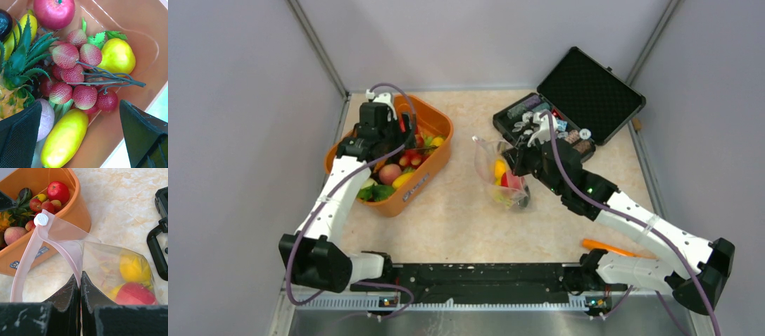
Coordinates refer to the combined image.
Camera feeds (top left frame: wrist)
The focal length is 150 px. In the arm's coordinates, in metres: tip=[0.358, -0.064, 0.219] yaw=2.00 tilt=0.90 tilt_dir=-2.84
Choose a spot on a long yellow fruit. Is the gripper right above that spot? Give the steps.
Long yellow fruit: at (65, 138)
Where the gripper would land: (71, 97)
Gap right in the image ≈ -0.009 m
Gap up in the image ≈ -0.065 m
Image right, in the arm's axes = (cos(yaw), sin(yaw)) = (cos(2.00), sin(2.00)) = (-0.416, 0.909)
Image up, in the arm's axes = (-sin(yaw), cos(yaw)) = (-0.909, -0.416)
Move = gap right × image right + gap up × image up = -0.009 × (-0.416, 0.909) + (-0.065) × (-0.909, -0.416) = (0.063, 0.019) m
New position = tip + move = (0.358, -0.064) + (0.063, 0.019) = (0.421, -0.045) m
Length of the move = √(0.063² + 0.019²) = 0.066 m
Lined up (within 0.02 m)? 0.066 ≥ 0.02, so no
